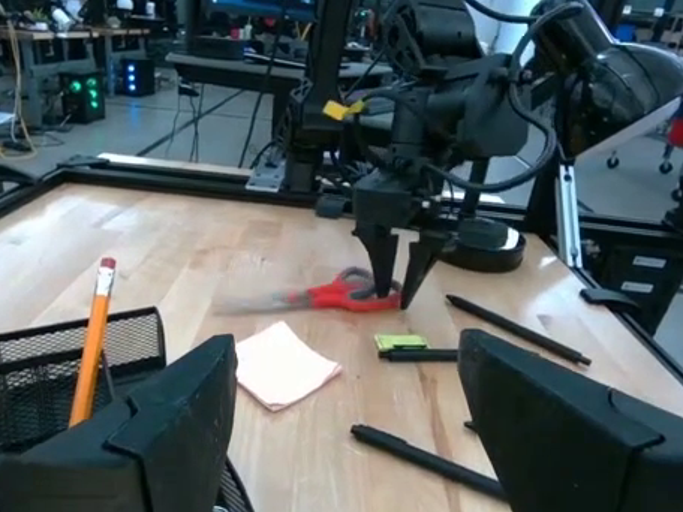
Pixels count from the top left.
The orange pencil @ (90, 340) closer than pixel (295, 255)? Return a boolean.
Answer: true
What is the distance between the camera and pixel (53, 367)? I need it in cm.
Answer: 21.7 cm
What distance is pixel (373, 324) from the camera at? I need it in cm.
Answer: 45.9 cm
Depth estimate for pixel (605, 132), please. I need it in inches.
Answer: 18.6 in
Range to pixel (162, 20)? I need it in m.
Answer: 5.080 m
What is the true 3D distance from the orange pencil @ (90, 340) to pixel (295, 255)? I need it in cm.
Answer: 36.7 cm
